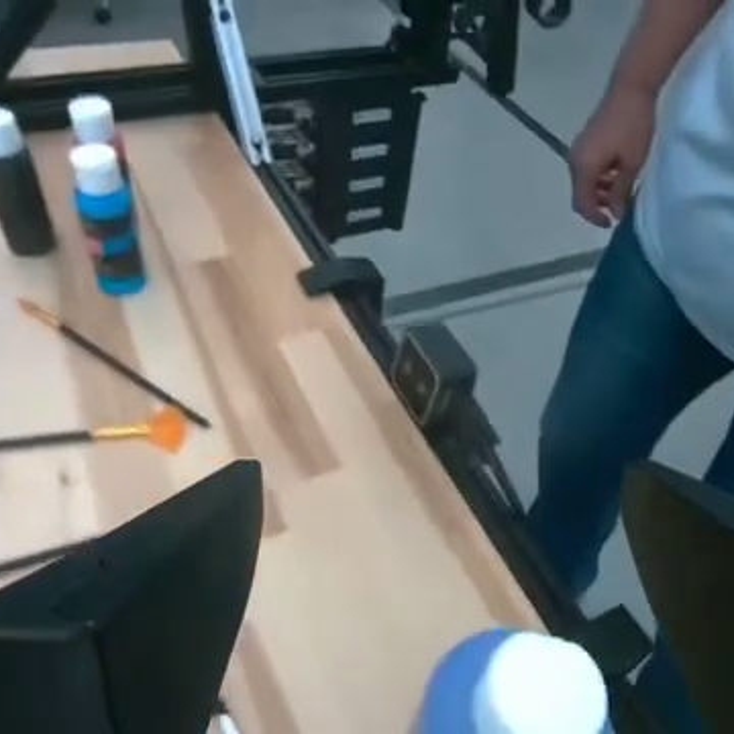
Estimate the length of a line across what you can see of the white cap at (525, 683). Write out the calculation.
Actual size ≈ 3.1 cm
Edge pixels: (480, 683), (602, 683)
Apparent size = 602 - 480 = 122 px
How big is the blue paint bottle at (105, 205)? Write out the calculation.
Actual size ≈ 10.3 cm
Edge pixels: (96, 142), (119, 294)
Apparent size = √((119 - 96)² + (294 - 142)²) = 154 px
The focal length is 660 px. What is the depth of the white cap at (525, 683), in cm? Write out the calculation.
Depth = focal length × actual size / apparent size = 660 × 3.1 / 122 = 16.8 cm
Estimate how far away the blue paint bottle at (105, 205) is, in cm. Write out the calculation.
Depth = focal length × actual size / apparent size = 660 × 10.3 / 154 = 44.1 cm
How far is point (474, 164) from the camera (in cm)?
222.4
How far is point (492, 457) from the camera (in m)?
0.385
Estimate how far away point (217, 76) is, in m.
0.631
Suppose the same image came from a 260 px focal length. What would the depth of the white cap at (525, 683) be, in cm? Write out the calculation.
Depth = focal length × actual size / apparent size = 260 × 3.1 / 122 = 6.6 cm
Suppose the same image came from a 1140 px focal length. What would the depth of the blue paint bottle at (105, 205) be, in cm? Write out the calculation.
Depth = focal length × actual size / apparent size = 1140 × 10.3 / 154 = 76.2 cm
